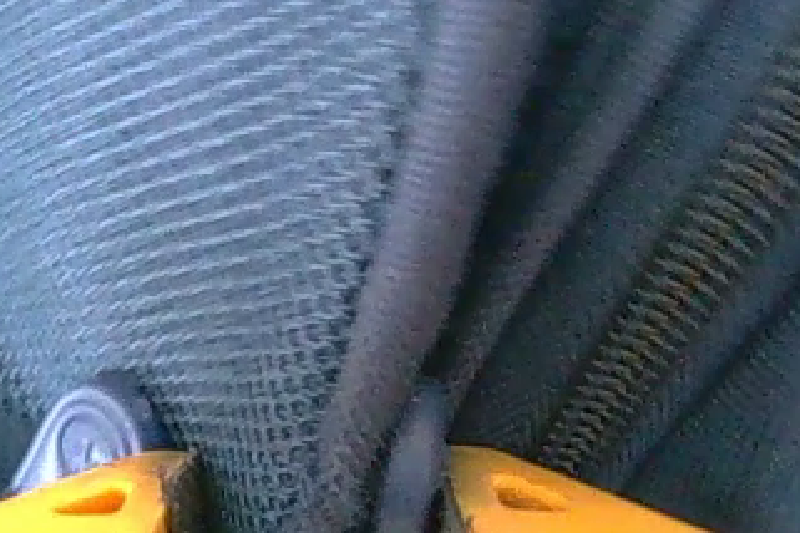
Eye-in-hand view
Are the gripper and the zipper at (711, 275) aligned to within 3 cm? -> no
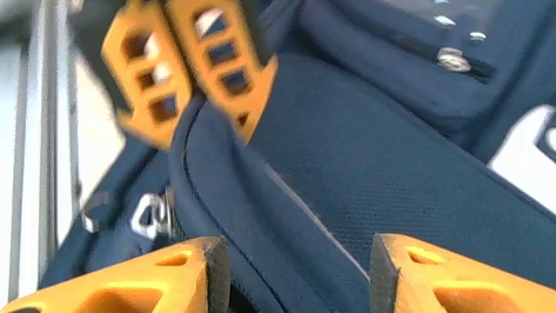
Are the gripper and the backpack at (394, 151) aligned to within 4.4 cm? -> no
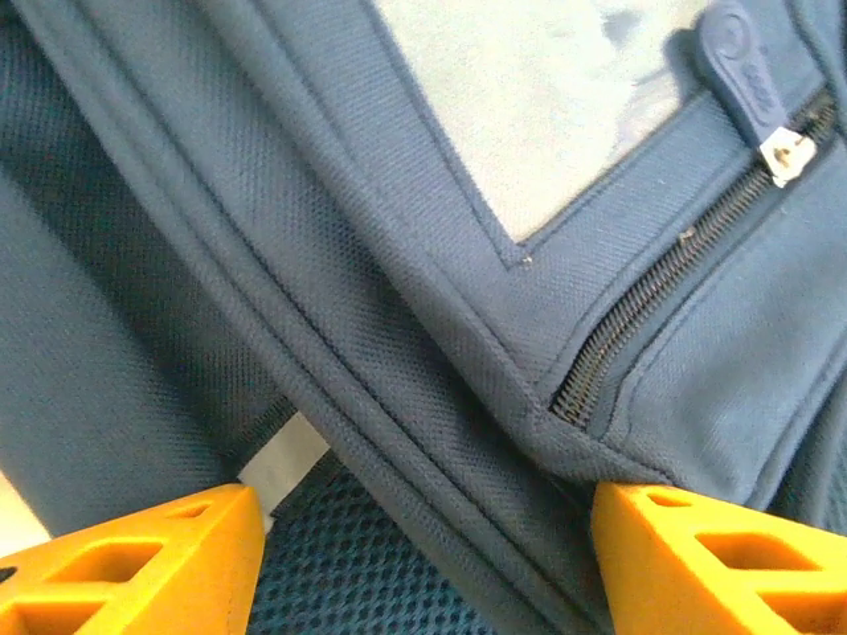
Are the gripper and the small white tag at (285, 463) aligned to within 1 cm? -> no
